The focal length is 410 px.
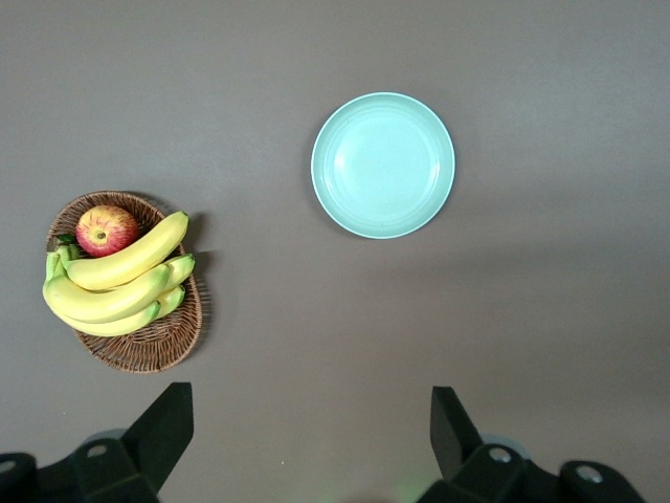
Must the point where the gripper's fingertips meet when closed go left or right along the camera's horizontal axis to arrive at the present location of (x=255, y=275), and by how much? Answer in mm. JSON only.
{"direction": "left", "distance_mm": 114}

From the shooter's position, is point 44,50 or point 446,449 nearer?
point 446,449

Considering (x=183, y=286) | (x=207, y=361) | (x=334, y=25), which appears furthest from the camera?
(x=207, y=361)

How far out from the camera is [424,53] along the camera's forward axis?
21.73 inches

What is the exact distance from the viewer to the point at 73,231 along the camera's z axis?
57.5 centimetres

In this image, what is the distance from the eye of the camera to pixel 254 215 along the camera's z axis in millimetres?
597

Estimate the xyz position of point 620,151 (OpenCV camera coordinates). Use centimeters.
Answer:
(40.4, -15.0, 57.5)

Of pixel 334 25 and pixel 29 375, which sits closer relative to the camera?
pixel 334 25

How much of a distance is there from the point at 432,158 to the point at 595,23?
27.8 centimetres

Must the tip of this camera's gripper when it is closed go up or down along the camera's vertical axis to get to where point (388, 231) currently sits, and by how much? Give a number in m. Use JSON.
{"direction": "up", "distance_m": 0.098}

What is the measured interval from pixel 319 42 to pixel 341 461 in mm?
648

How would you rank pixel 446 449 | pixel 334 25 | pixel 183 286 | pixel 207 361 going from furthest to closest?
1. pixel 207 361
2. pixel 183 286
3. pixel 334 25
4. pixel 446 449

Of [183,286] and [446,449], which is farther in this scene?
[183,286]

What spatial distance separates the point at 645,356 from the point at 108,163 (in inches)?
34.23

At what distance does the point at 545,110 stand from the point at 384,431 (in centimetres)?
54.6

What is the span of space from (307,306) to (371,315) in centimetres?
9.9

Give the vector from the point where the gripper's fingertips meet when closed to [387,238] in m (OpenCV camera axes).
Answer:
(0.081, -0.087, 0.414)

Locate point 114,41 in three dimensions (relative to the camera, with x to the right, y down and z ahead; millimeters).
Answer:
(-307, -294, 551)

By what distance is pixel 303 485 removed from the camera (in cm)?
68.6

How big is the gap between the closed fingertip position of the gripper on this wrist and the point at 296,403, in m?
0.526

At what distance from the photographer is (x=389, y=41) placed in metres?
0.549

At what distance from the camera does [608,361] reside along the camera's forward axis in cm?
63.6

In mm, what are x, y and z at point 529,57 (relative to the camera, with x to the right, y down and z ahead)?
(262, -273, 552)

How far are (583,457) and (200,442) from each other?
2.092 feet

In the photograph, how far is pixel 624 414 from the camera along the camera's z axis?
653mm

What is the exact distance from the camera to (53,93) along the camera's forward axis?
1.854 feet

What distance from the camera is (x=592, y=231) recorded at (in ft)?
1.961
